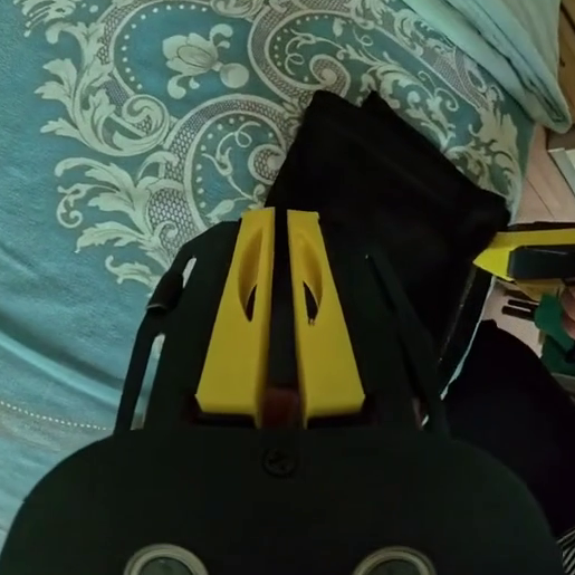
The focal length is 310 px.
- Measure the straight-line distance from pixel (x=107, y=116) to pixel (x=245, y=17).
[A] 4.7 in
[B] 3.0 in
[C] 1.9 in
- A
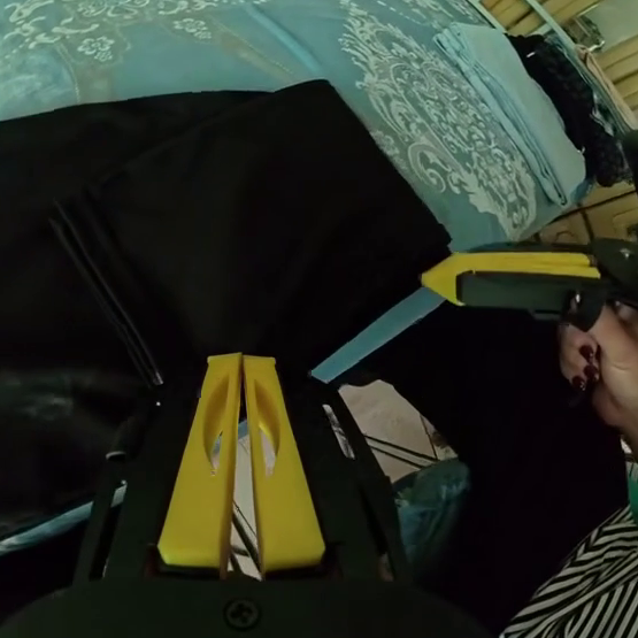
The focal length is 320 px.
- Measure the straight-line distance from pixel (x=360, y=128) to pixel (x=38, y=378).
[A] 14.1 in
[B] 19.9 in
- A
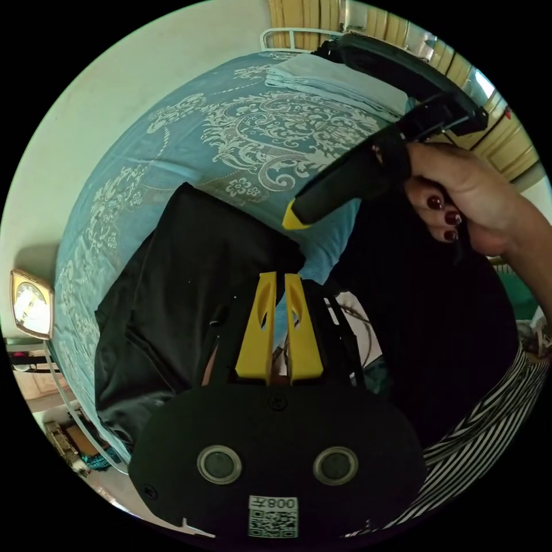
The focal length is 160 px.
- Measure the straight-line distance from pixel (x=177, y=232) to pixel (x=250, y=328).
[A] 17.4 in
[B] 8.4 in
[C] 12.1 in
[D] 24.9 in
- B
